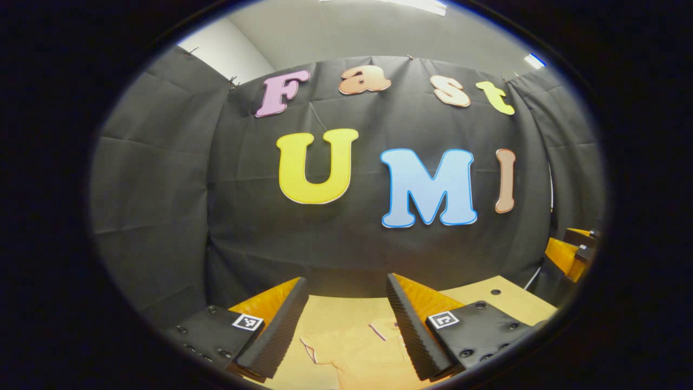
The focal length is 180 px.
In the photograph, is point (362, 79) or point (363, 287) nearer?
point (363, 287)

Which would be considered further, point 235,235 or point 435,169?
point 235,235

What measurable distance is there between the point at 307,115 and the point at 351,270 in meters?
0.92

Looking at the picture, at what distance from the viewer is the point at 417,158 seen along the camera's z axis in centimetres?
67.4

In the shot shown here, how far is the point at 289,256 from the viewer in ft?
2.32

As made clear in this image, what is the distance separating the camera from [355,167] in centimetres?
73.1

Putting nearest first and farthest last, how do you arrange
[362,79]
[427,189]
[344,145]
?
[427,189]
[344,145]
[362,79]

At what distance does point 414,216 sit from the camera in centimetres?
65.2

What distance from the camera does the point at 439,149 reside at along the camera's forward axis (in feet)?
2.19

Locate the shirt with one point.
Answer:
(357, 352)

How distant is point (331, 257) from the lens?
2.224 ft

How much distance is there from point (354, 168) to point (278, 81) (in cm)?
111.1

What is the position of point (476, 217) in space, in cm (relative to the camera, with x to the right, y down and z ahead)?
(58.7, 10.0, 62.2)

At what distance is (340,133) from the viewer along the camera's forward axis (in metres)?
0.78

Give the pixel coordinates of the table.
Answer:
(503, 298)

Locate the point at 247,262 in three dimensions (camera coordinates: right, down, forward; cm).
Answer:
(-52.2, 38.3, 74.3)

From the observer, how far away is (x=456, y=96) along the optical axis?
67.5cm

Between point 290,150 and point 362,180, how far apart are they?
0.40 metres

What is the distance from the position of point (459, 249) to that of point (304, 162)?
2.791 ft
